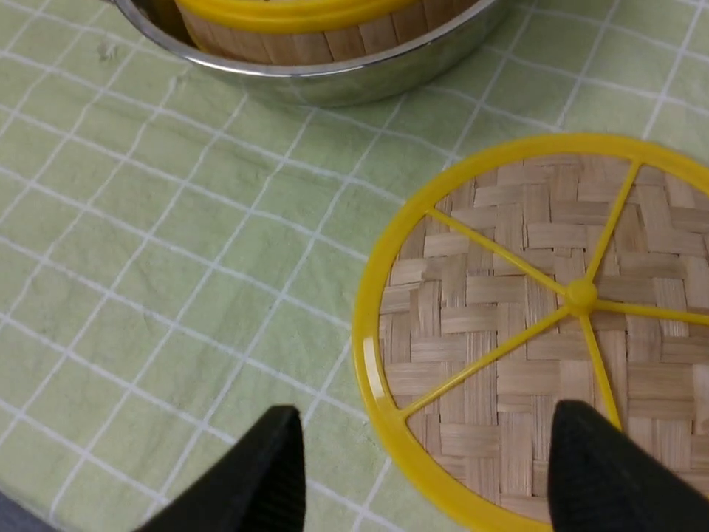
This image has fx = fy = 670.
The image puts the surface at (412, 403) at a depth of 265 mm.
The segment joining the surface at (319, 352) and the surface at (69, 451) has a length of 119 mm.
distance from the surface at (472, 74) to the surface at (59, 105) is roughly 228 mm
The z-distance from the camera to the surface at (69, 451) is 304 mm.
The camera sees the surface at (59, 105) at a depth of 384 mm.
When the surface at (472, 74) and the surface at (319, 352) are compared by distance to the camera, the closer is the surface at (319, 352).
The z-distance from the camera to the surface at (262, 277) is 315 mm.
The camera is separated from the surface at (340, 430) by 283 mm.
